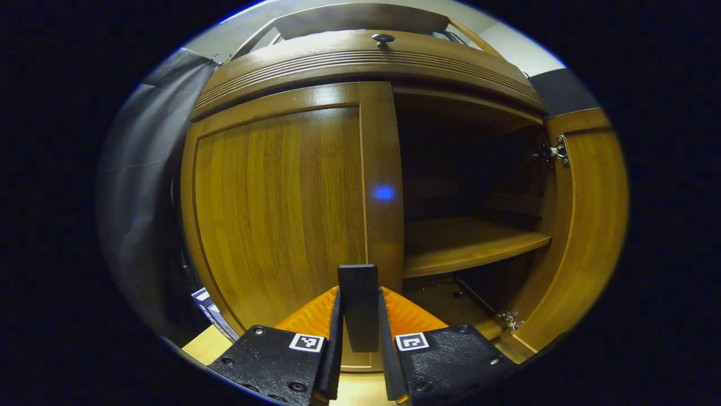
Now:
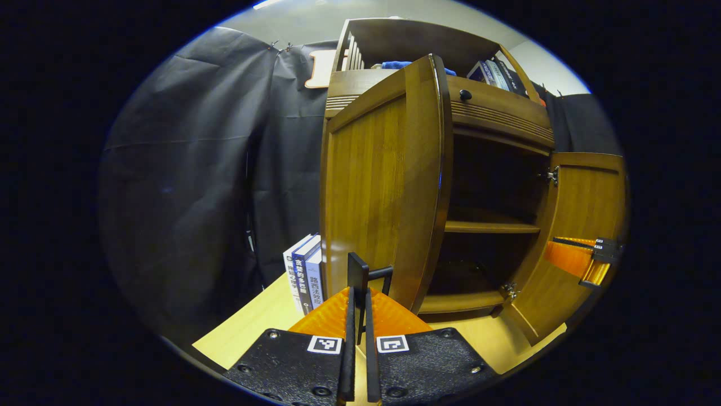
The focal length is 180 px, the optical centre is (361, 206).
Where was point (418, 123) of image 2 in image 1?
moved
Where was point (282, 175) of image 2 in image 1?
hidden
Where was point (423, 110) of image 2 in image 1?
moved
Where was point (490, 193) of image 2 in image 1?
[464, 196]
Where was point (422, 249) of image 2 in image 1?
moved
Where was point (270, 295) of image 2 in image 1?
[210, 339]
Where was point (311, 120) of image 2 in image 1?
hidden
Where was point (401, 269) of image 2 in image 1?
moved
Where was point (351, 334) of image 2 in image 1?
on the gripper
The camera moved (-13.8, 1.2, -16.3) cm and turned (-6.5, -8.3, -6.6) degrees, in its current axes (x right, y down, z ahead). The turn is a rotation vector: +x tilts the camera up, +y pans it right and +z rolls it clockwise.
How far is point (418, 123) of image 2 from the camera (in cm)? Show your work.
Match in image 1: it moved, so can't triangulate
Depth ≈ 11.5 cm
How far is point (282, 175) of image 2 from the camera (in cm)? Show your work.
Match in image 1: hidden, so can't triangulate
Depth ≈ 70.8 cm
